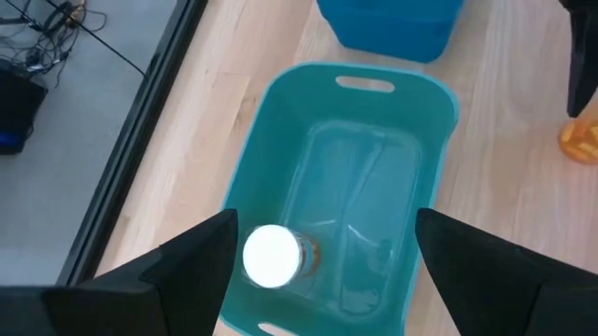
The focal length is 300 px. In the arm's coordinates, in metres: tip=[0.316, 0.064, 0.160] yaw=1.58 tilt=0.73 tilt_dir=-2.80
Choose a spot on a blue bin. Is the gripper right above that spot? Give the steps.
Blue bin: pixel (399, 28)
Where the gripper would land: (369, 253)
Gap right in the picture ≈ 0.045 m
Gap up in the picture ≈ 0.179 m
Picture right, in the arm's axes = (cos(yaw), sin(yaw)) = (cos(1.58), sin(1.58)) = (-0.009, 1.000)
Picture up, in the arm's axes = (-sin(yaw), cos(yaw)) = (-1.000, -0.009)
Move = gap right × picture right + gap up × picture up = 0.045 × (-0.009, 1.000) + 0.179 × (-1.000, -0.009) = (-0.179, 0.043) m
Target = tip + move = (0.316, 0.064) + (-0.179, 0.043) = (0.137, 0.107) m
Distance to move = √((-0.179)² + 0.043²) = 0.184 m
Lined up (within 0.02 m)? 0.184 ≥ 0.02, so no
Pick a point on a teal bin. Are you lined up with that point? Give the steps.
Teal bin: pixel (337, 176)
Where the gripper would land: (369, 253)
Gap right in the picture ≈ -0.024 m
Gap up in the picture ≈ 0.071 m
Picture right, in the arm's axes = (cos(yaw), sin(yaw)) = (cos(1.58), sin(1.58)) = (-0.009, 1.000)
Picture up, in the arm's axes = (-sin(yaw), cos(yaw)) = (-1.000, -0.009)
Move = gap right × picture right + gap up × picture up = -0.024 × (-0.009, 1.000) + 0.071 × (-1.000, -0.009) = (-0.071, -0.025) m
Target = tip + move = (0.316, 0.064) + (-0.071, -0.025) = (0.245, 0.039) m
Distance to move = √((-0.071)² + (-0.025)²) = 0.075 m
Lined up (within 0.02 m)? 0.075 ≥ 0.02, so no
